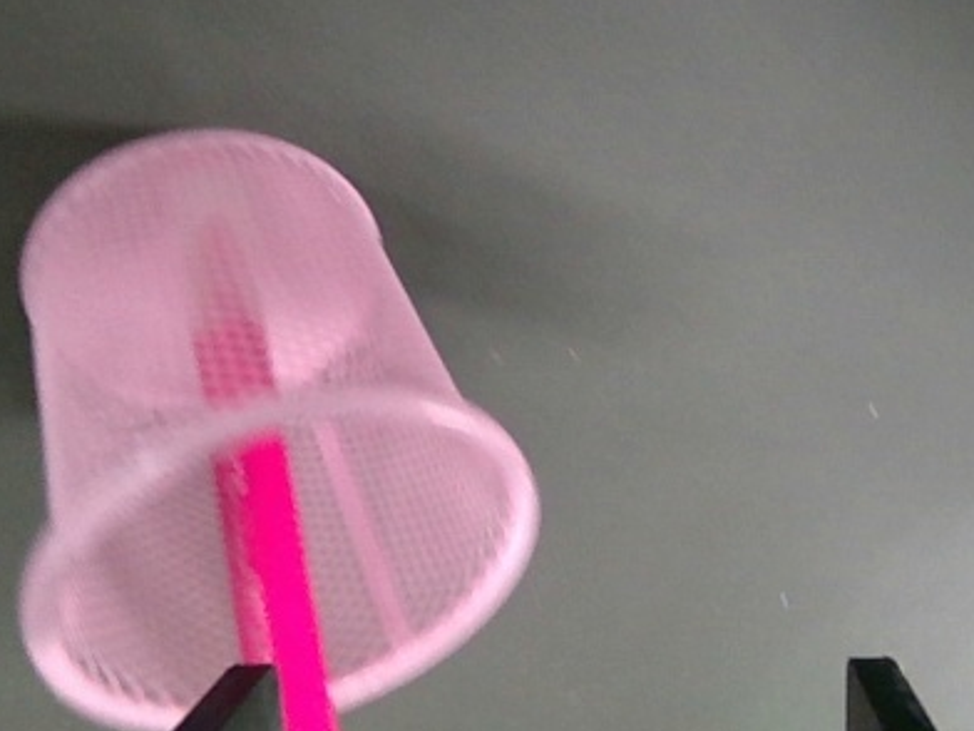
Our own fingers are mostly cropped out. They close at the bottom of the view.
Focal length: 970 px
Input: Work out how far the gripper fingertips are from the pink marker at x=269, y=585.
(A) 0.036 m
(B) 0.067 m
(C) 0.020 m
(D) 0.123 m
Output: B
